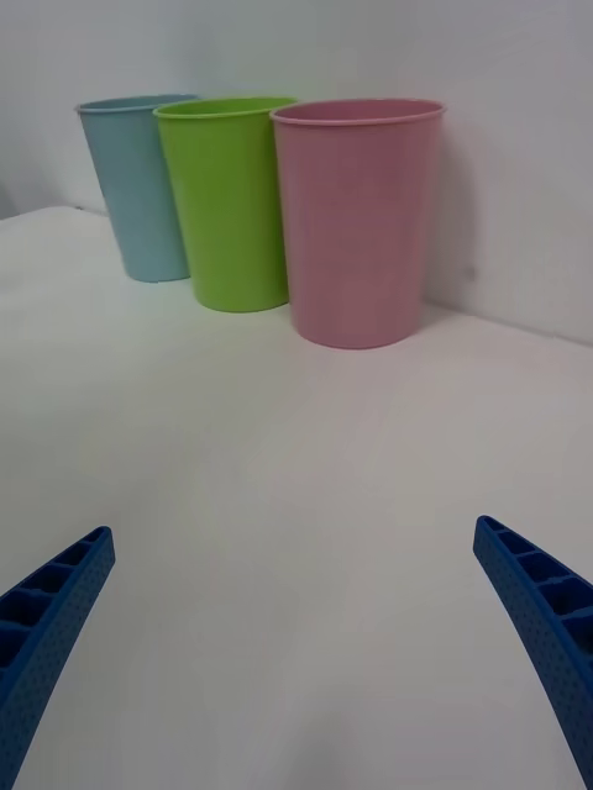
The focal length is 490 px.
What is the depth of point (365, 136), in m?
0.398
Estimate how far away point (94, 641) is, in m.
0.279
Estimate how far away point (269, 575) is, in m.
0.309
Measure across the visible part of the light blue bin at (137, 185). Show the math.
Real span ~ 26.9 cm
Edges: (135, 96), (135, 279)
Span in the image = 279 - 96 = 183 px
